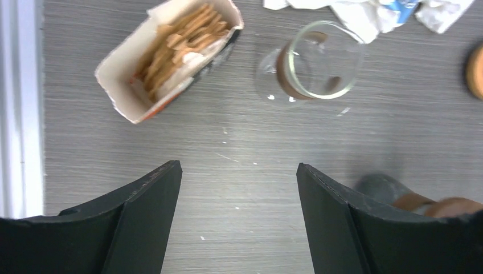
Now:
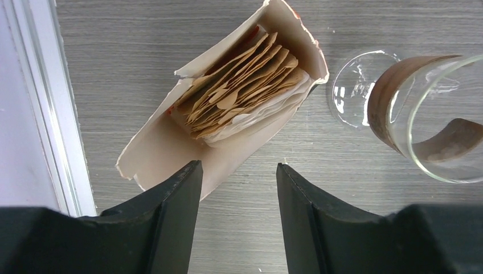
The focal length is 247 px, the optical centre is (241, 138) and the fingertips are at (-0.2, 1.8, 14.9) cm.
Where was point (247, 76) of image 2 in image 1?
[195, 28]
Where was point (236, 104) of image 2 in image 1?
[187, 46]
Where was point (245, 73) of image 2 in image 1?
[193, 26]
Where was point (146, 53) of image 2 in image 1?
[116, 36]
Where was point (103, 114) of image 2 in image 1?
[70, 83]
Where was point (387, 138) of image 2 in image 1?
[284, 83]
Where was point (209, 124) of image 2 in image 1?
[166, 65]
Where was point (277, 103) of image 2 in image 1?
[216, 45]
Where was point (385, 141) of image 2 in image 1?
[286, 88]
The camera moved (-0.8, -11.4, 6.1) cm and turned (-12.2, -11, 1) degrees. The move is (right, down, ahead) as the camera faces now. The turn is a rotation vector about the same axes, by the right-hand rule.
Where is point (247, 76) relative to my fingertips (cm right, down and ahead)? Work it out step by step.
Same point in image 1: (195, 28)
Lens distortion: small
Corrected for the turn = (195, 28) rotated by (12.2, 11, -1) degrees = (238, -39)
Shift in y = -39 - 76 = -115 px
Pixels from centre = -39 - 138 = -177 px
Depth = (focal length * move down - pixels from centre * move ahead) / shift = (247 * (-11.4) - (-177) * 6.1) / (-115) = (-2815.8 - (-1079.7)) / (-115) = -1736.1 / (-115) = 15.1 cm
Right of the camera = (x - centre x) * depth / focal length = (247 - 241) * 15.1 / 247 = 0.4 cm
Down from the camera = (y - centre y) * depth / focal length = (76 - 138) * 15.1 / 247 = -3.8 cm
From the fingertips = (right, down, depth) - fingertips = (0.4, -3.8, 15.1) - (-0.2, 1.8, 14.9) = (0.6, -5.6, 0.2) cm
Between the fingers? no
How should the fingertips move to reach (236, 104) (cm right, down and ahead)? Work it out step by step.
Same point in image 1: (187, 46)
Lens distortion: small
Corrected for the turn = (187, 46) rotated by (12.2, 11, -1) degrees = (230, -16)
Shift in y = -16 - 104 = -120 px
Pixels from centre = -16 - 138 = -154 px
Depth = (focal length * move down - pixels from centre * move ahead) / shift = (247 * (-11.4) - (-154) * 6.1) / (-120) = (-2815.8 - (-939.4)) / (-120) = -1876.4 / (-120) = 15.6 cm
Right of the camera = (x - centre x) * depth / focal length = (236 - 241) * 15.6 / 247 = -0.3 cm
Down from the camera = (y - centre y) * depth / focal length = (104 - 138) * 15.6 / 247 = -2.1 cm
From the fingertips = (right, down, depth) - fingertips = (-0.3, -2.1, 15.6) - (-0.2, 1.8, 14.9) = (-0.1, -3.9, 0.7) cm
Between the fingers? no
